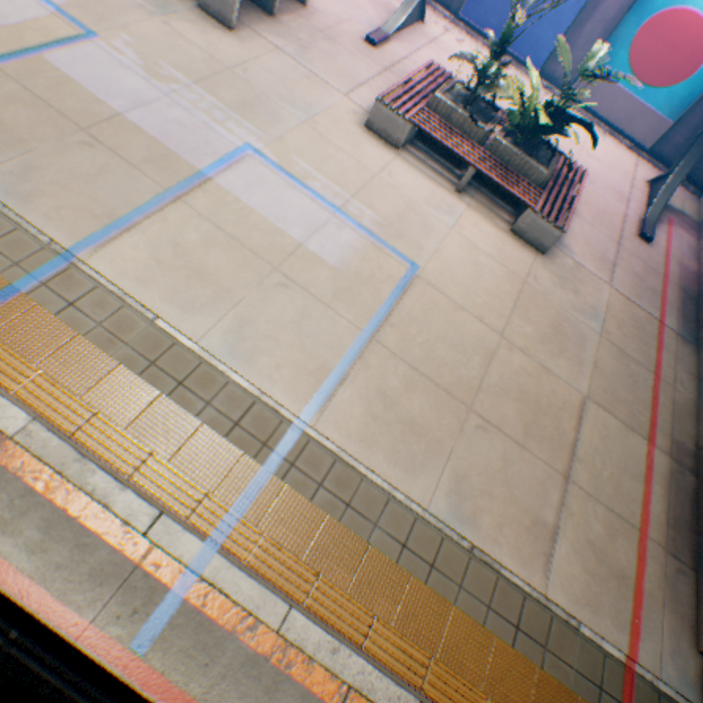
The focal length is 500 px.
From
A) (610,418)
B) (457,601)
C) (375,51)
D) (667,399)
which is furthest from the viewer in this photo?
(375,51)

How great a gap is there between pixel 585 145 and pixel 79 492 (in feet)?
42.4

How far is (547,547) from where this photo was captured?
5681mm

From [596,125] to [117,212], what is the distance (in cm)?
1257

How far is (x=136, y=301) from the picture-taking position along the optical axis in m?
5.43

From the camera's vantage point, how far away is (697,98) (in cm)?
1173

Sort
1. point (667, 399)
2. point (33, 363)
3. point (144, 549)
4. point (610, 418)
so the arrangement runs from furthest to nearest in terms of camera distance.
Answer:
point (667, 399), point (610, 418), point (33, 363), point (144, 549)

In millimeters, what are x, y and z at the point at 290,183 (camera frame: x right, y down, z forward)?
(-881, -2470, 7309)

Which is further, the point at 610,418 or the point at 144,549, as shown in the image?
the point at 610,418

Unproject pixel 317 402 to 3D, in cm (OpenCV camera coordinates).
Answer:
(-36, 55, 556)

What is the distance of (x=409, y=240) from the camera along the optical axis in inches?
301

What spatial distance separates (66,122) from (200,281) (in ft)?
9.28

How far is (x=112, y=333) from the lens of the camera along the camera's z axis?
203 inches

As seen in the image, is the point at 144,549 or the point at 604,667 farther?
the point at 604,667

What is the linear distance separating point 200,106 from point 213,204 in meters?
2.05

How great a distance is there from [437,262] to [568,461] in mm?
3338

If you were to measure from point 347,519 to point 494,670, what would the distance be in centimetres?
192

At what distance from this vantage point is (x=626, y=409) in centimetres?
745

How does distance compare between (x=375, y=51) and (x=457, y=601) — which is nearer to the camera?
(x=457, y=601)

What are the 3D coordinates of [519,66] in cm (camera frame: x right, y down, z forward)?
(451, -764, 1308)

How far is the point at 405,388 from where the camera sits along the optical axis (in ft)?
20.1

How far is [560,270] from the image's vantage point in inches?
345

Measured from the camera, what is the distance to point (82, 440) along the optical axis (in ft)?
14.8
